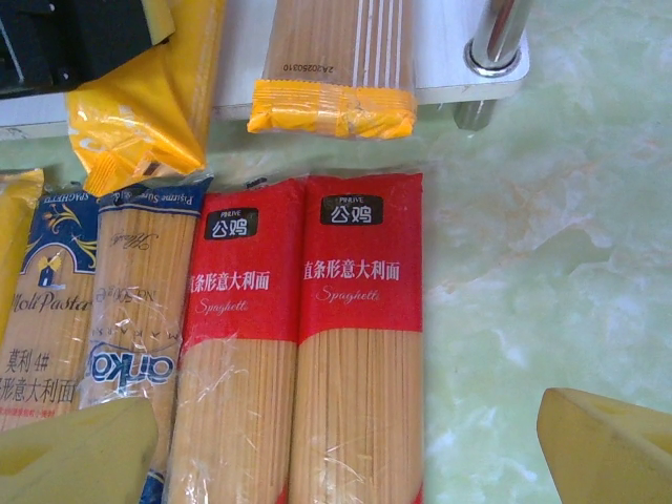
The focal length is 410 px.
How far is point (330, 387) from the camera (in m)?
0.235
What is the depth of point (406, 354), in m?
0.239
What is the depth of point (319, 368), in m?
0.238
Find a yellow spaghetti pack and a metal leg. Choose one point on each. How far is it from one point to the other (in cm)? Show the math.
Yellow spaghetti pack: pixel (337, 79), depth: about 21.2 cm
Metal leg: pixel (490, 53), depth: about 22.0 cm
Offset in the image plane: about 8.5 cm
Depth offset = 22.0 - 21.2 = 0.8 cm
Distance = sqrt(offset in the image plane^2 + depth offset^2) = sqrt(8.5^2 + 0.8^2) = 8.5 cm
